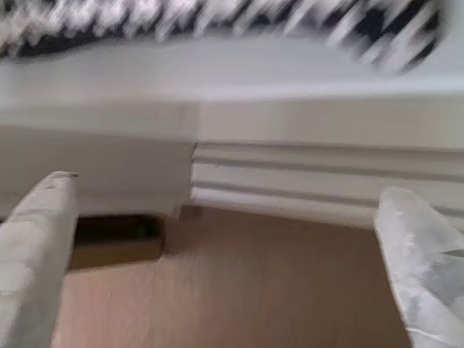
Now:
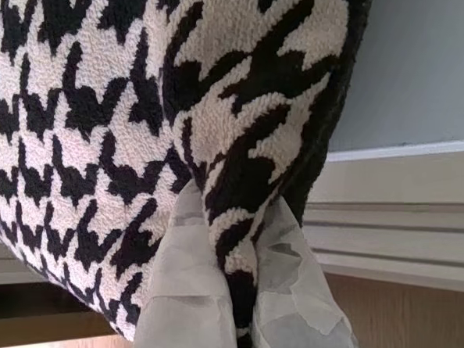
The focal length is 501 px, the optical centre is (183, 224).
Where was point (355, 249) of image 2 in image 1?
[308, 195]
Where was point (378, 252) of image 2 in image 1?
[332, 198]
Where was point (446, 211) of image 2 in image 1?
[404, 159]
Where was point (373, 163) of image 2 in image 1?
[333, 108]
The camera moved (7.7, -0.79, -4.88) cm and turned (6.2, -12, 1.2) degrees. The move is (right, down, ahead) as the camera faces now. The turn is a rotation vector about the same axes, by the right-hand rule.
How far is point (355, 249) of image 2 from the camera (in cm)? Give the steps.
Match in image 1: (308, 195)
Lens distortion: small
Without the rotation = (308, 195) rotated by (-6.2, 12, -1.2) degrees = (427, 245)
Parallax in x = 427 - 355 = 72 px
Pixels from centre = 427 - 183 = 244 px
Depth = (focal length · move right - pixels from centre · move ahead) / parallax = (501 · 7.7 - 244 · (-4.88)) / 72 = (3857.7 - (-1190.72)) / 72 = 5048.42 / 72 = 70.1 cm
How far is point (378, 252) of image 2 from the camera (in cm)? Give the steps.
Match in image 1: (332, 198)
Lens distortion: small
Without the rotation = (332, 198) rotated by (-6.2, 12, -1.2) degrees = (456, 248)
Parallax in x = 456 - 378 = 78 px
Pixels from centre = 456 - 183 = 273 px
Depth = (focal length · move right - pixels from centre · move ahead) / parallax = (501 · 7.7 - 273 · (-4.88)) / 78 = (3857.7 - (-1332.24)) / 78 = 5189.94 / 78 = 66.5 cm
